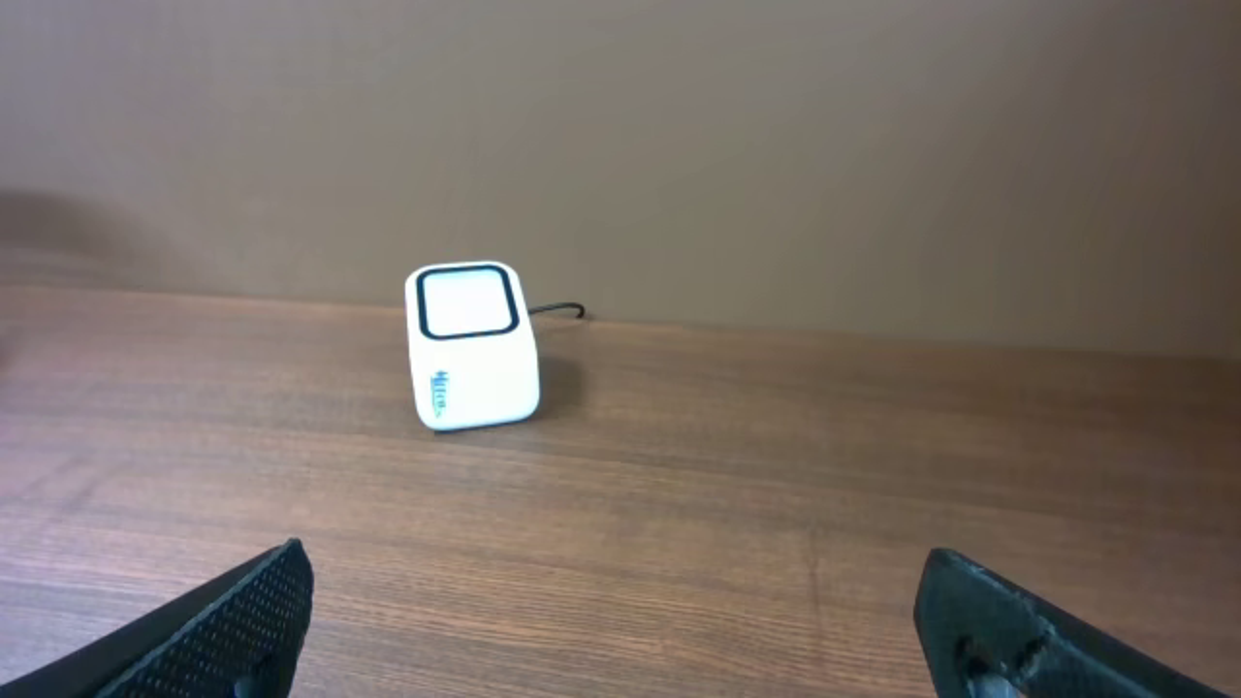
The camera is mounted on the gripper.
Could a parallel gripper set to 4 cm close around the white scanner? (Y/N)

N

